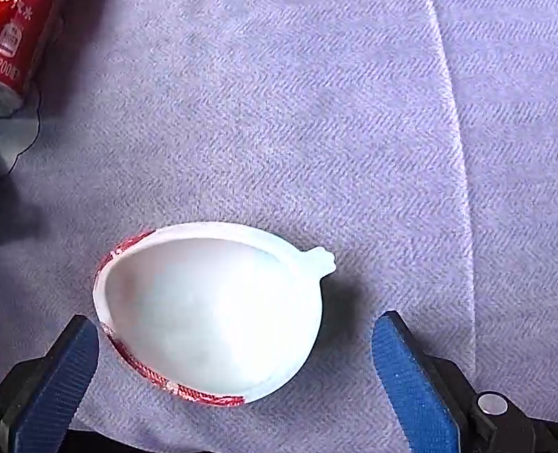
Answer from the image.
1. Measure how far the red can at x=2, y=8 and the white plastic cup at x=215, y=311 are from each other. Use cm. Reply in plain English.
Taking depth into account, the red can at x=2, y=8 and the white plastic cup at x=215, y=311 are 14.9 cm apart.
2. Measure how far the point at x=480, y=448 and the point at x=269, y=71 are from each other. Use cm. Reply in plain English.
Taking depth into account, the point at x=480, y=448 and the point at x=269, y=71 are 13.7 cm apart.
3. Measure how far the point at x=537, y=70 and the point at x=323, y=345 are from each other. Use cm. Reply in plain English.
Taking depth into account, the point at x=537, y=70 and the point at x=323, y=345 are 13.0 cm apart.
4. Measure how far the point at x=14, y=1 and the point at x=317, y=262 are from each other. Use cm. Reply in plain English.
Taking depth into account, the point at x=14, y=1 and the point at x=317, y=262 are 15.8 cm apart.
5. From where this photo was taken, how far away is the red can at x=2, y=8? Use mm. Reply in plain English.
Seen from the camera, the red can at x=2, y=8 lies at a depth of 129 mm.
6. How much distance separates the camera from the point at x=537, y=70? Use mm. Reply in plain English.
The z-distance from the camera to the point at x=537, y=70 is 133 mm.
